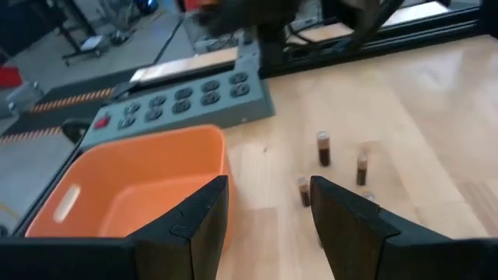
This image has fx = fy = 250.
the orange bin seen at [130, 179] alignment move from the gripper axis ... Left: 18 cm, then down: 11 cm
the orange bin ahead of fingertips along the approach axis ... 22 cm
